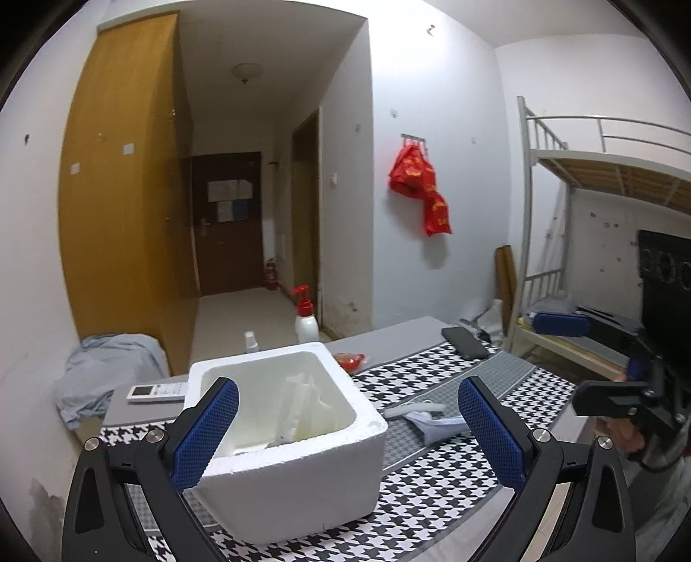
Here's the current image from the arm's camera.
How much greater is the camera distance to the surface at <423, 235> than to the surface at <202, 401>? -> 1.607 m
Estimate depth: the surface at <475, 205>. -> 1.871 m
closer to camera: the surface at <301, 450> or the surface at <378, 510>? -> The surface at <301, 450>
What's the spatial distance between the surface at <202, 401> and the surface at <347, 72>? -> 2.128 m
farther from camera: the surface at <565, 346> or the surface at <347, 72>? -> The surface at <347, 72>
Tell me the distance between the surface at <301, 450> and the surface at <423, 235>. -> 1.703 m
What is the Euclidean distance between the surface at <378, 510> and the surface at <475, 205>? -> 2.156 m
